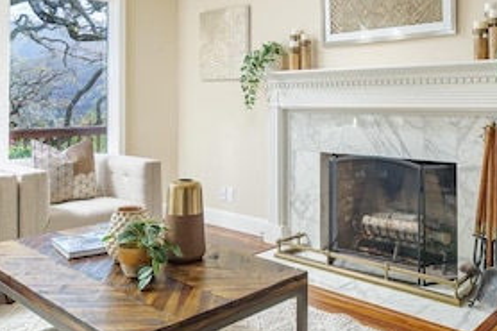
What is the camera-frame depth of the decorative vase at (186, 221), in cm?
199.3
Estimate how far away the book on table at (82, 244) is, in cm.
212.5
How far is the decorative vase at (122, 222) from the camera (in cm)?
197.6
